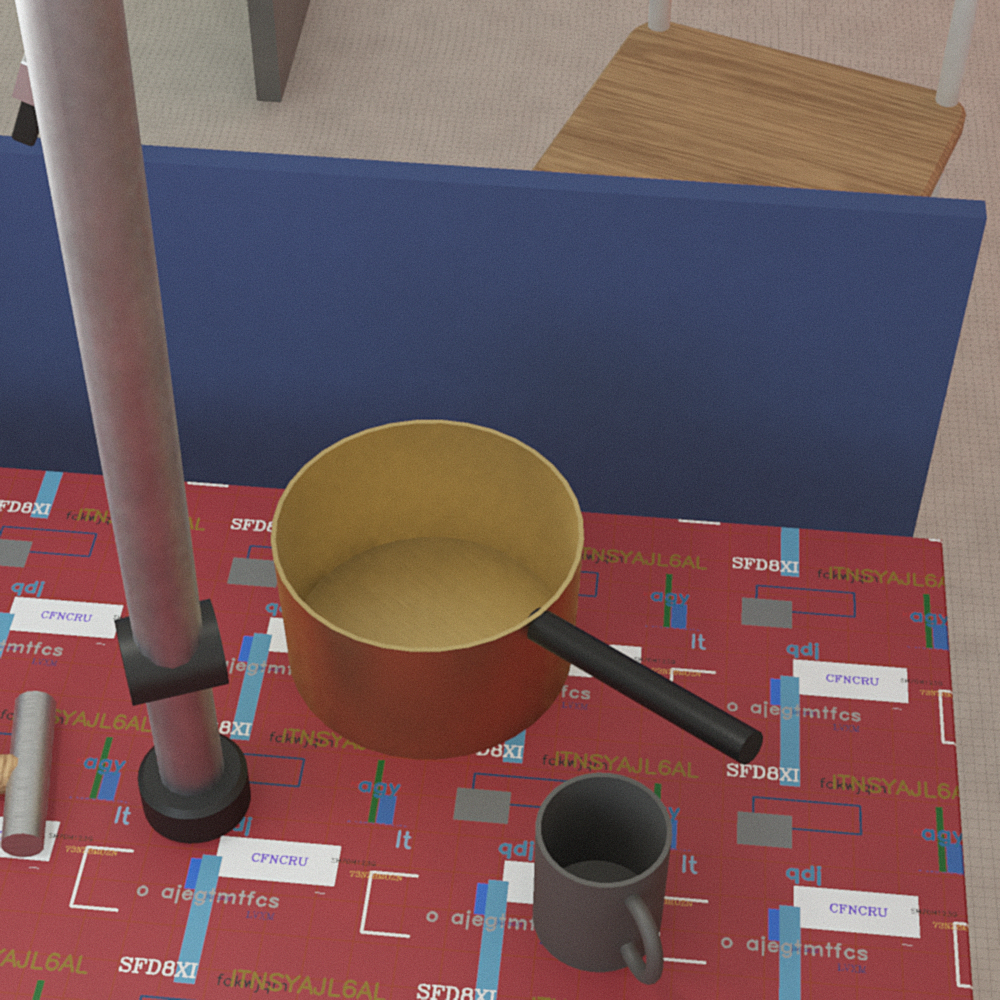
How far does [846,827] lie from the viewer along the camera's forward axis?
1.290 m

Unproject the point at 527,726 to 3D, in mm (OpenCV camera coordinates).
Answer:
(18, 149, 1340)

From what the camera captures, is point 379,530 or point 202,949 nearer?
point 202,949

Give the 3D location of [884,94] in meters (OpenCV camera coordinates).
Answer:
(0.474, -0.500, 2.516)

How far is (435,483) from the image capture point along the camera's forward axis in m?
1.412

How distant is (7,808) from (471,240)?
0.527 meters

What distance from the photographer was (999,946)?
2.225 meters

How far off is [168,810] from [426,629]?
23.0 cm

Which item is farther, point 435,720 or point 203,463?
point 203,463

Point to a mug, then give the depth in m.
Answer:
[602, 849], 1.258 m

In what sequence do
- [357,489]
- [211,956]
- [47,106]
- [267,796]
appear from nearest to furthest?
[47,106] → [211,956] → [267,796] → [357,489]

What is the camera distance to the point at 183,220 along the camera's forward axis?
4.943 ft

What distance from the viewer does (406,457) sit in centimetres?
139.2

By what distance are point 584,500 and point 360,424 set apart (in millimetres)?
196

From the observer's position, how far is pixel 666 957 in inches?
48.26

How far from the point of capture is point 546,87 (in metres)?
3.297

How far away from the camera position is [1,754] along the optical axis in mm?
1324

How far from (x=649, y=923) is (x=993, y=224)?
2.130 meters
